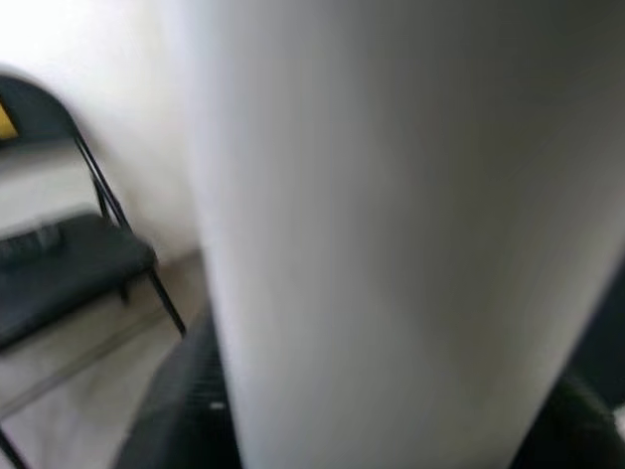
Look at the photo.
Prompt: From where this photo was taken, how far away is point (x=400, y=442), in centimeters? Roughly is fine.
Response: approx. 7 cm

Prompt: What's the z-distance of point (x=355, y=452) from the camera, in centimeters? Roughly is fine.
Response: approx. 7 cm

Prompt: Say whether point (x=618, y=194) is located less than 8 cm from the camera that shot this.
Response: yes

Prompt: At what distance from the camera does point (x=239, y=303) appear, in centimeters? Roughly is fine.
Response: approx. 7 cm

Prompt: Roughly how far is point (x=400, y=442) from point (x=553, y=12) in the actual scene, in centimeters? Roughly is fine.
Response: approx. 6 cm

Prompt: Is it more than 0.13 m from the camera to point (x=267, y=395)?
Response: no

